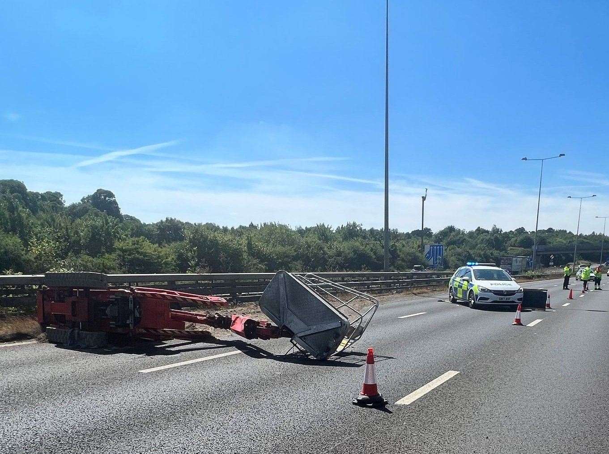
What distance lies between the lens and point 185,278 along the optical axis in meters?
14.0

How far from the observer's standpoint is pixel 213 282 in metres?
15.4

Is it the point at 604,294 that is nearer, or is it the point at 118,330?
the point at 118,330

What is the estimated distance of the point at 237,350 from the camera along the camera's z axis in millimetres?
8922

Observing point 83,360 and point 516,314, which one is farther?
point 516,314

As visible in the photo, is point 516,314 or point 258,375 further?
point 516,314

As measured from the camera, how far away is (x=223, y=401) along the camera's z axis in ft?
19.0

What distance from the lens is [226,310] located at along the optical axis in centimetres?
1445

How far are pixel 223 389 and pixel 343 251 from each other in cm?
5358

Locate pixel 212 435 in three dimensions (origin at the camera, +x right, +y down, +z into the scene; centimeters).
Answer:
(-83, 187, 467)

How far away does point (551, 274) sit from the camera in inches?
2442

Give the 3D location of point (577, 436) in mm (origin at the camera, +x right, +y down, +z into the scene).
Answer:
(2602, 2001, 4953)

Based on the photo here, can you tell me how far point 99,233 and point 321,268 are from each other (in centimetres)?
2216

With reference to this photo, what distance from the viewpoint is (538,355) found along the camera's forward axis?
9320 millimetres

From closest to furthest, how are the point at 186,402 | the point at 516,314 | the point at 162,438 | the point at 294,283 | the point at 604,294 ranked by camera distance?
the point at 162,438 → the point at 186,402 → the point at 294,283 → the point at 516,314 → the point at 604,294

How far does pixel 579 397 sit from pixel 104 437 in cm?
547

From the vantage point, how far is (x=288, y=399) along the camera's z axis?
19.5 feet

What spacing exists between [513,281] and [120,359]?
51.6ft

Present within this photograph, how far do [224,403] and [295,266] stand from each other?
1805 inches

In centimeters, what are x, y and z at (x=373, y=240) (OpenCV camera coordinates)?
(975, 187, 7344)

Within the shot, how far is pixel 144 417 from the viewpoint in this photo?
16.9 feet

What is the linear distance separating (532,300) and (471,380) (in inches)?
537

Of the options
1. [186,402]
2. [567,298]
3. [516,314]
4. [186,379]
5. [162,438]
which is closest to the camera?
[162,438]
